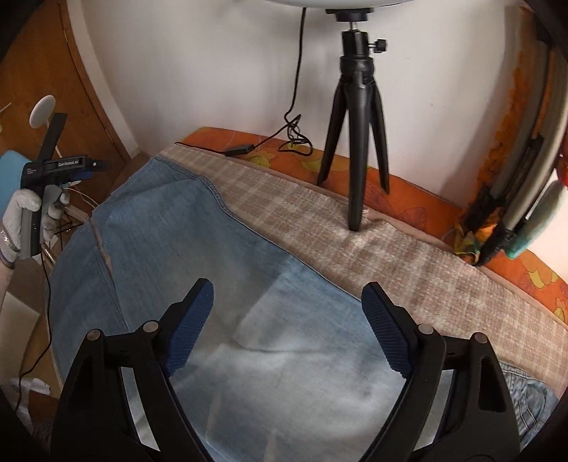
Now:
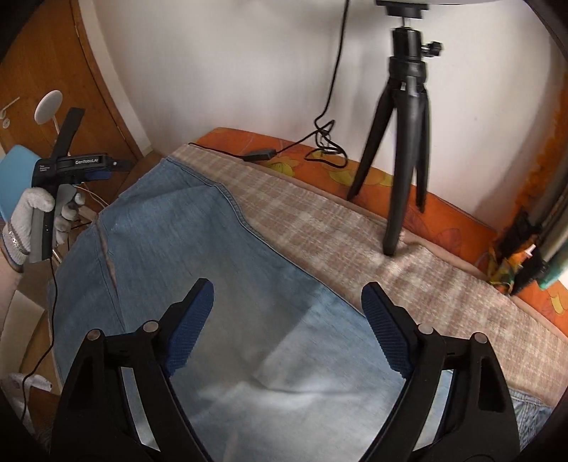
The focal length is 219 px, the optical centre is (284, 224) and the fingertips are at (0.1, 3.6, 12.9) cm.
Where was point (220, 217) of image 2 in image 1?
[204, 205]
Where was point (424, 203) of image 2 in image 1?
[388, 184]
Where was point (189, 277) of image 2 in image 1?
[177, 258]
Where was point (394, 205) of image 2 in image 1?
[353, 185]
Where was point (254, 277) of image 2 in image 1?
[233, 252]
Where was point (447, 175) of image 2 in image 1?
[411, 159]
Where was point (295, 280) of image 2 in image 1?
[268, 253]
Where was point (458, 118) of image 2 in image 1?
[415, 105]
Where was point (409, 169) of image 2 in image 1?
[362, 152]
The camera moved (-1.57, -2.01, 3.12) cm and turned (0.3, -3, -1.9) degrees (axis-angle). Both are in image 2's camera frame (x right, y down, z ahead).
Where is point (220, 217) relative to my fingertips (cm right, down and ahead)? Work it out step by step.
Same point in image 1: (204, 205)
Lens distortion: too large to triangulate
Depth by eye: about 25.3 cm
Right of the camera: about -7.7 cm
Down from the camera: about -0.8 cm
From the fingertips = (right, down, depth) - fingertips = (-7.7, -0.8, 25.3) - (0.1, 3.6, 12.9) = (-7.8, -4.4, 12.4) cm
Between the fingers? no
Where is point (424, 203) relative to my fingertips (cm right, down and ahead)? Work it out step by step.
Same point in image 1: (388, 184)
Lens distortion: too large to triangulate
Depth by eye: about 21.6 cm
Right of the camera: about 16.2 cm
Down from the camera: about -2.5 cm
From the fingertips = (right, down, depth) - fingertips = (16.2, -2.5, 21.6) - (0.1, 3.6, 12.9) = (16.1, -6.1, 8.7) cm
Between the fingers? no
